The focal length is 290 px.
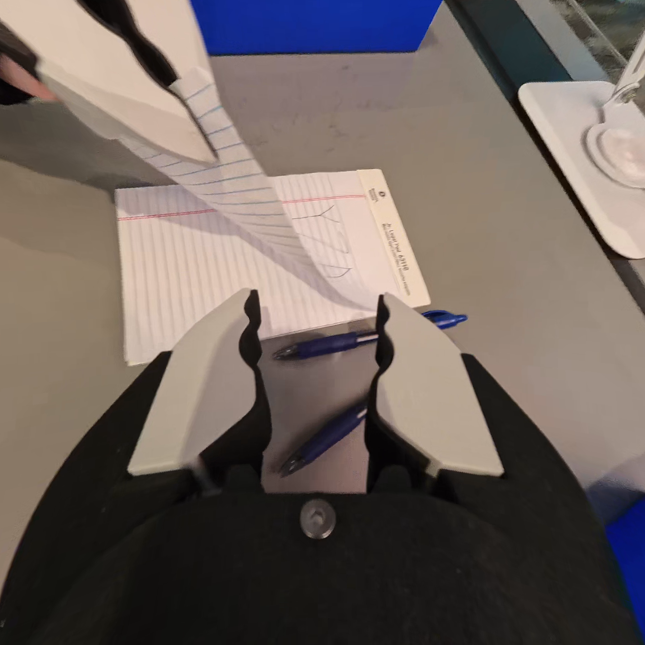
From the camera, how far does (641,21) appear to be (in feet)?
7.011

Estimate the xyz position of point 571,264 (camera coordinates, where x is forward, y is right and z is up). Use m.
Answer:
(0.259, 0.221, 0.052)

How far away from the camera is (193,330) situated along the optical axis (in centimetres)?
9.7

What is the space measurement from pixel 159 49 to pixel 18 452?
7.82 inches

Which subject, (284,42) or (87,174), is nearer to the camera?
(87,174)

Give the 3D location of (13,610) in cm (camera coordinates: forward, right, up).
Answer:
(4.2, -4.4, -4.1)

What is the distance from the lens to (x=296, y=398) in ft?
0.603

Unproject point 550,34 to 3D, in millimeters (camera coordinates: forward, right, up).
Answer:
(373, 297, 376)

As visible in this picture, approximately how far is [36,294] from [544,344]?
353 mm

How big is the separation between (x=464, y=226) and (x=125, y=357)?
27.3cm

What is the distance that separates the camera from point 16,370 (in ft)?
0.526

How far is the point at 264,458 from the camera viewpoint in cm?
17.1

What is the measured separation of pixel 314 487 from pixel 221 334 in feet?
0.402

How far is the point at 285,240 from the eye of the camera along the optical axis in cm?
15.9

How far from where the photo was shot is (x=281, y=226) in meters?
0.146

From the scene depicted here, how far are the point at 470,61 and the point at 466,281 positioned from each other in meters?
0.283

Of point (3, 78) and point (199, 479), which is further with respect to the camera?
point (3, 78)

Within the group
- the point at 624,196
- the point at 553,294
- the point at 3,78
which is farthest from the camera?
the point at 624,196

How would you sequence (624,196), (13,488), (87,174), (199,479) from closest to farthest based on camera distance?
(199,479), (13,488), (87,174), (624,196)

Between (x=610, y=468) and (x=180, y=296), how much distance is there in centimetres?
31.8

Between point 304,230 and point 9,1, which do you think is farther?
point 304,230

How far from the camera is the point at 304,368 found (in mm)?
190

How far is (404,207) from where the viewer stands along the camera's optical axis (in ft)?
0.803
